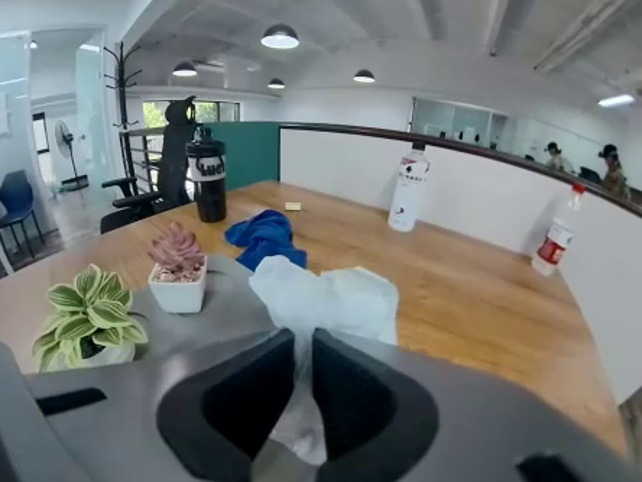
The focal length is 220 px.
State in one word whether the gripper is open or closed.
Closed
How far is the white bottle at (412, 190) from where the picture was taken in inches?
18.3 in
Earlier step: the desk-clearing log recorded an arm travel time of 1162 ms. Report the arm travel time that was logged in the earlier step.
The logged arm travel time was 1162 ms.
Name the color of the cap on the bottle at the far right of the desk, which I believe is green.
It's red, not green.
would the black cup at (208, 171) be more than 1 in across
yes
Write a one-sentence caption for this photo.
A gripper reaches over a wooden office desk holding potted plants, bottles and crumpled cloths.
